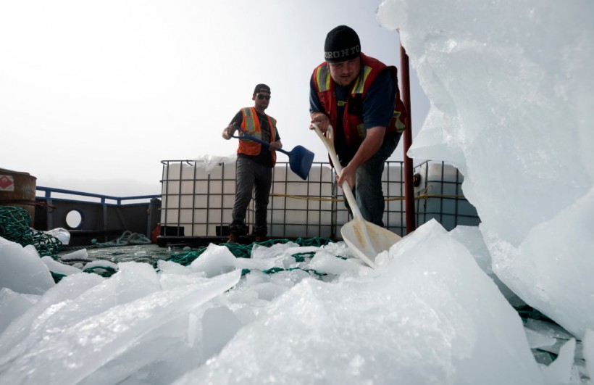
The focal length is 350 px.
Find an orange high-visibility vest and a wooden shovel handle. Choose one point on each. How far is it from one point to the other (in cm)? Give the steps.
Orange high-visibility vest: at (356, 97), depth ~ 215.8 cm
Wooden shovel handle: at (338, 168), depth ~ 212.9 cm
Gap across the image ~ 45.5 cm
Depth gap = 215.8 - 212.9 = 2.9 cm
Distance = sqrt(gap across the image**2 + depth gap**2) = sqrt(45.5**2 + 2.9**2) = 45.6 cm
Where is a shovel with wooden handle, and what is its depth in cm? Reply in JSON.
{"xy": [358, 226], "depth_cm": 179.7}
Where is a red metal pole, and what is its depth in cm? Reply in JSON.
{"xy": [407, 142], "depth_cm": 316.1}
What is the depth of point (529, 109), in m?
0.843
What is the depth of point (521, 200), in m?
0.868
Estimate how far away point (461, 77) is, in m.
0.916
